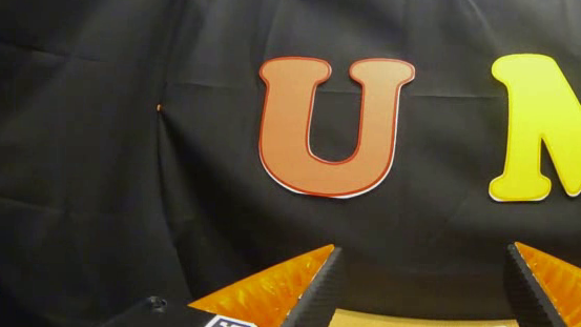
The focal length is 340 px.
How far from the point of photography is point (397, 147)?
2.020 ft

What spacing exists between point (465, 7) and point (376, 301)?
75.5 cm

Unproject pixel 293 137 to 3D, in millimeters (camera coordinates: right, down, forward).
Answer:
(7, -62, 716)

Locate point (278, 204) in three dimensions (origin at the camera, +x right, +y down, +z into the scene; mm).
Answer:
(-29, 99, 733)

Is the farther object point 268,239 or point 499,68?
point 268,239

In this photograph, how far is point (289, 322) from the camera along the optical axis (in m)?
0.101

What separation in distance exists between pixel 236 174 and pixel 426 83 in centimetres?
47.2

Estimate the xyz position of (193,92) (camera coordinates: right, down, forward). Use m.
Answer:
(-0.252, -0.182, 0.805)

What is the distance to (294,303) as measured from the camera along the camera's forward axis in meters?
0.113

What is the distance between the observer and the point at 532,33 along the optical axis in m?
0.478

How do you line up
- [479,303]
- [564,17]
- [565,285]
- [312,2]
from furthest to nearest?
[312,2] → [479,303] → [564,17] → [565,285]

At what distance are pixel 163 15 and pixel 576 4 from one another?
1.011m

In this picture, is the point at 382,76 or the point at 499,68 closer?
the point at 499,68

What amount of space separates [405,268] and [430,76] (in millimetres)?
449

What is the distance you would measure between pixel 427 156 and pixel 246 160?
395 millimetres

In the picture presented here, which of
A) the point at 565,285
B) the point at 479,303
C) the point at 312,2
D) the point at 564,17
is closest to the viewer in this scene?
the point at 565,285

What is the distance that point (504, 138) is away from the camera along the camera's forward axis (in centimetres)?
51.7

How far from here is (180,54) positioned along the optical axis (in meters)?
0.819

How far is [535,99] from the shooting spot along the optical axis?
1.581ft

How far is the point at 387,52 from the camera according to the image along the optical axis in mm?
638

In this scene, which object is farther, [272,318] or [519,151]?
[519,151]

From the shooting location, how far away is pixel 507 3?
501 mm

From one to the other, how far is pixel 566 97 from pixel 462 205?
0.317 m
